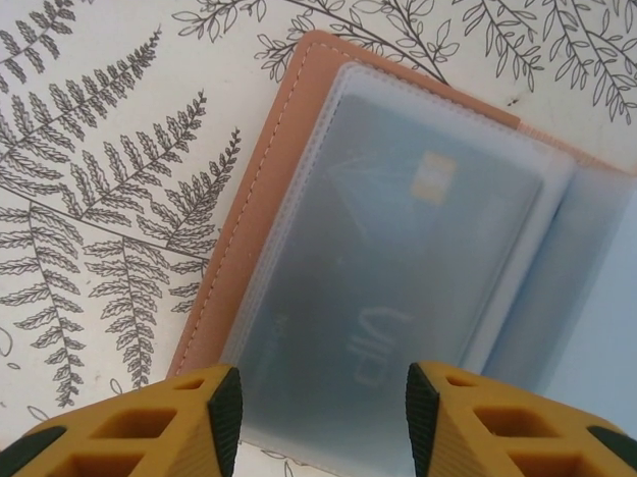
### Could you estimate how far the point at (596, 325) is from the camera, in inches?
3.9 in

### Could you estimate how far the point at (329, 34) is from the camera, in inches?
3.9 in

### Could you estimate how far the point at (90, 361) is from the camera, in inches?
4.3 in

